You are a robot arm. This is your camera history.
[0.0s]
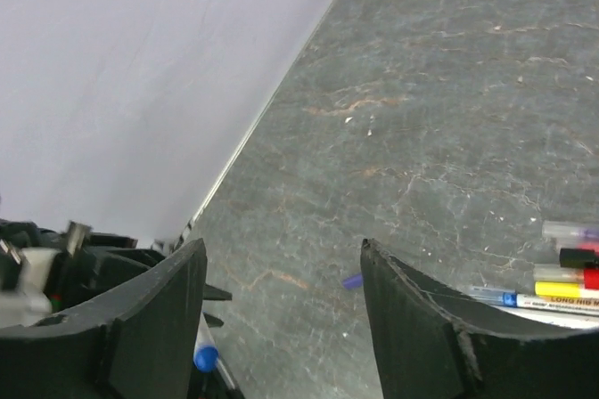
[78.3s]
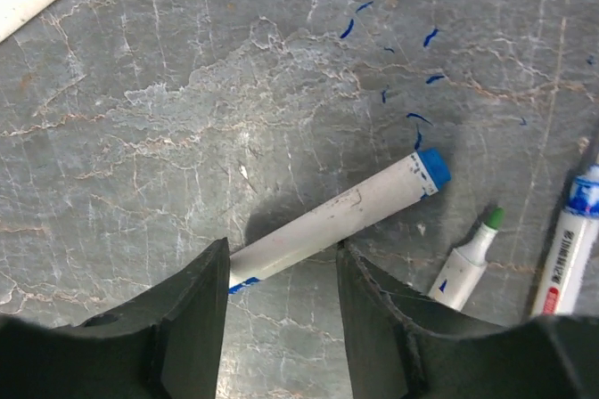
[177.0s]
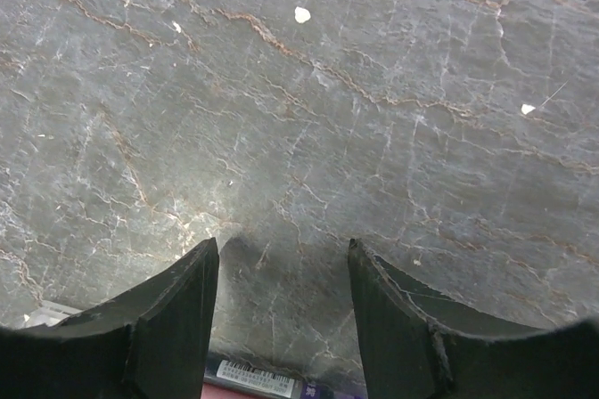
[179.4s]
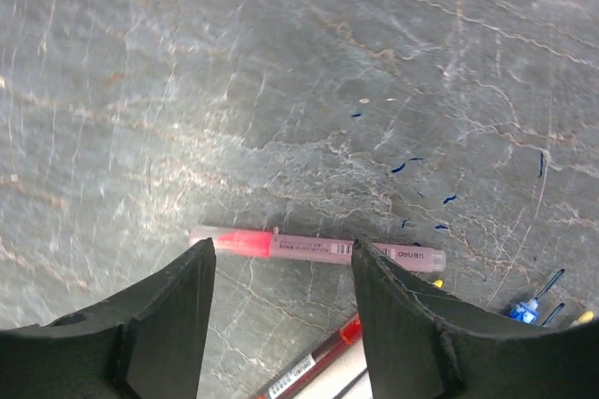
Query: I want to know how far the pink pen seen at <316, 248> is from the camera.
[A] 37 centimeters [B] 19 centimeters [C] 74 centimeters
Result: B
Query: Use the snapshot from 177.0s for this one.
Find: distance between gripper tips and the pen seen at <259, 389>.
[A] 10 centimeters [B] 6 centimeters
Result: B
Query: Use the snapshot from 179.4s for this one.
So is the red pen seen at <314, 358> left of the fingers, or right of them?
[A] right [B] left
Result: A
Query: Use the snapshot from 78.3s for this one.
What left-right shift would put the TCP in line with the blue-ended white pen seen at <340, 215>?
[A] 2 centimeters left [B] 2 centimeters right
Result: B
